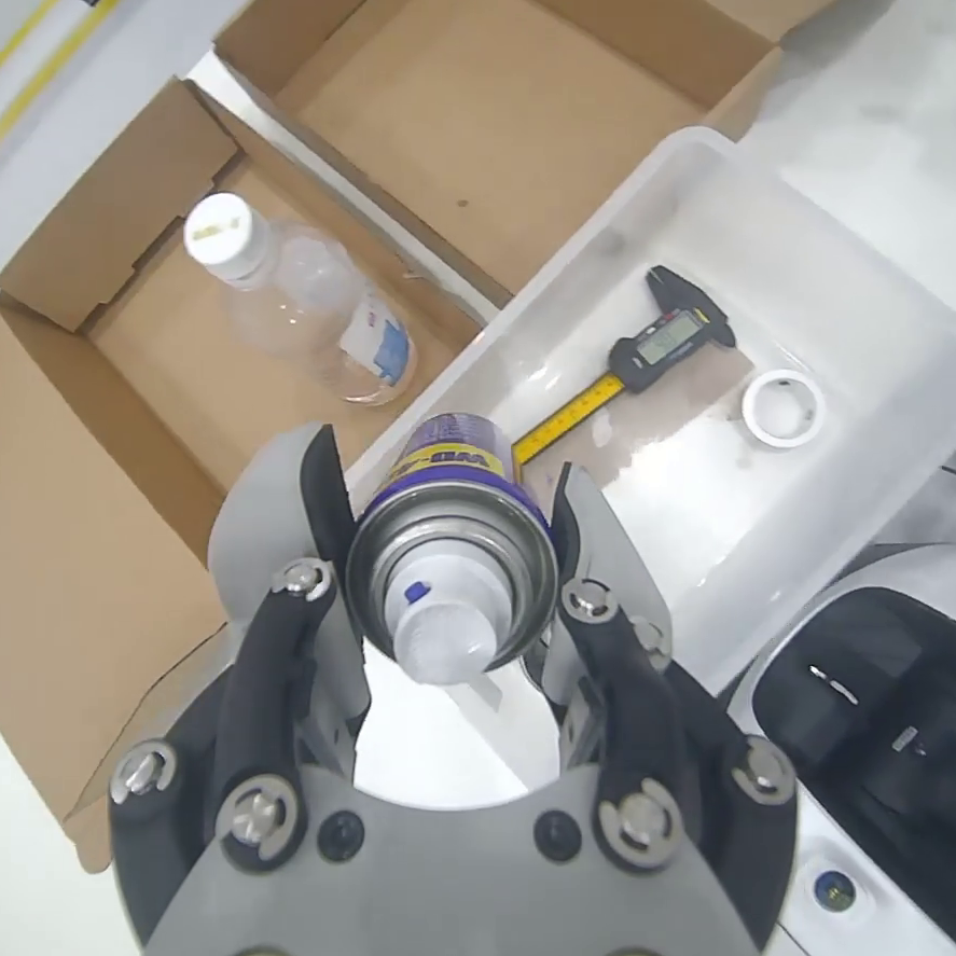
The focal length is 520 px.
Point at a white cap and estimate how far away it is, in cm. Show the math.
Location: (446, 604)
Opposite edges: (448, 540), (448, 683)
Size in the image = 683 - 540 = 143 px
Real size: about 2.6 cm
Distance from the camera = focal length * real size / size in the image = 520 * 2.6 / 143 = 9.5 cm
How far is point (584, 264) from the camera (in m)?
0.286
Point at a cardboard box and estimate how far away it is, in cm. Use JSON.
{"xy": [485, 51], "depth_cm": 38.4}
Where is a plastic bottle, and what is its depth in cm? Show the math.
Location: (299, 300)
Opposite edges: (267, 352), (333, 239)
Size in the image = sqrt((333 - 267)^2 + (352 - 239)^2) = 131 px
Real size: about 6.2 cm
Distance from the camera = focal length * real size / size in the image = 520 * 6.2 / 131 = 24.6 cm
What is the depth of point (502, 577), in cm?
10.2
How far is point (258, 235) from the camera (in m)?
0.198
